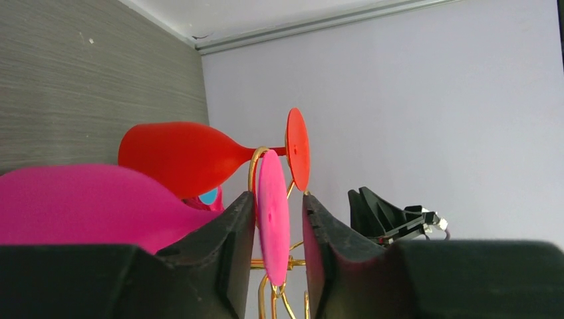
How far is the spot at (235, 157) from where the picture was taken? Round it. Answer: Approximately 27 centimeters.
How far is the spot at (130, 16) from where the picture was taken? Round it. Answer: Approximately 57 centimeters.
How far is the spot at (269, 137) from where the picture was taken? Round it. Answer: Approximately 85 centimeters.
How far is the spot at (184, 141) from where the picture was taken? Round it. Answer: Approximately 26 centimeters.
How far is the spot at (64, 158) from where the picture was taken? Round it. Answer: Approximately 40 centimeters.
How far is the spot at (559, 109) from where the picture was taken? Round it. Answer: Approximately 69 centimeters.
